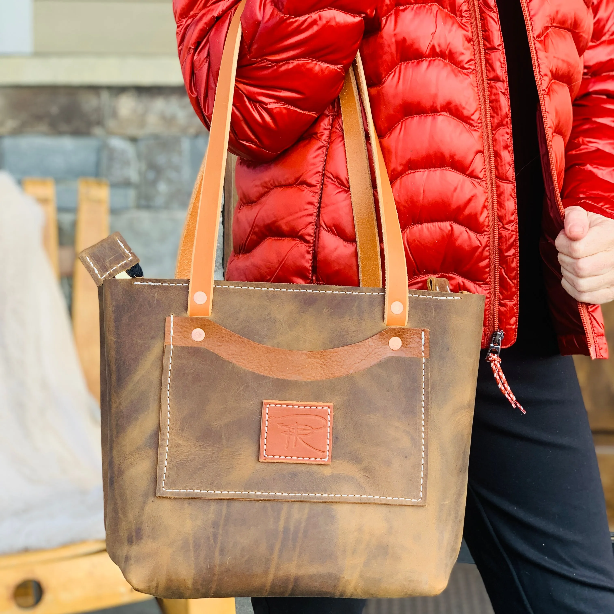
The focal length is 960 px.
In real life, the front pocket of bag is about 24 cm long.
The front pocket of bag lies at roughly 87 cm from the camera.
Along its longest axis, the jacket zipper at (320, 207) measures 16 cm.
The jacket zipper at (320, 207) is at a depth of 93 cm.
